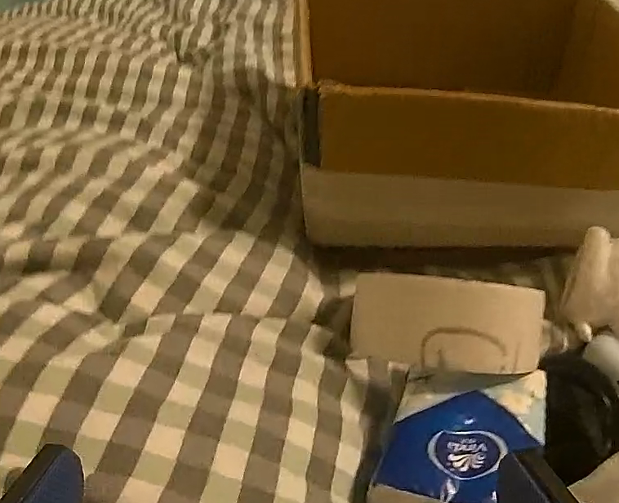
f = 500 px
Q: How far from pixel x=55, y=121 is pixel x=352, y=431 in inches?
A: About 9.9 inches, straight-line.
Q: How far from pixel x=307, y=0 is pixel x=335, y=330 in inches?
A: About 9.9 inches, straight-line.
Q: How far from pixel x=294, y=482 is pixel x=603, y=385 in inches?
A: About 6.1 inches, straight-line.
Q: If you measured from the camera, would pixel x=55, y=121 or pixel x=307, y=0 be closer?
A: Pixel x=55, y=121, by the look of it.
